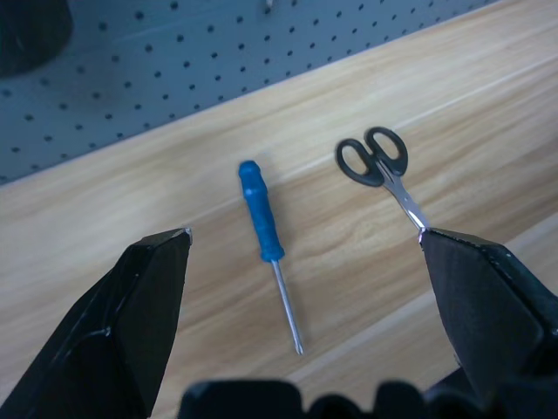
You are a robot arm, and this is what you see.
the spot at (146, 105) observed depth: 31.5 cm.
line length the spot at (380, 278) to the spot at (18, 319): 27.6 cm.
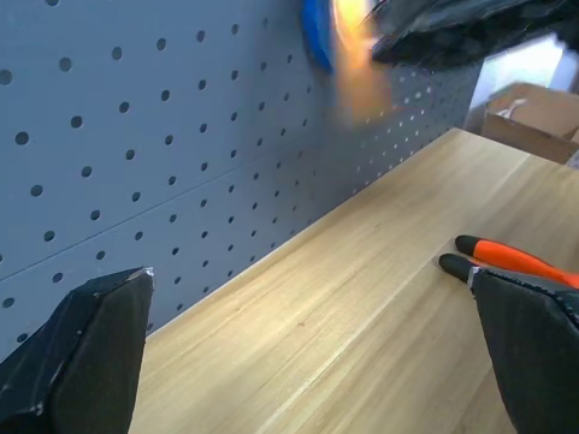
the spot at (58, 154) observed depth: 21.6 cm.
line length the spot at (563, 343) to the spot at (217, 160): 25.4 cm.
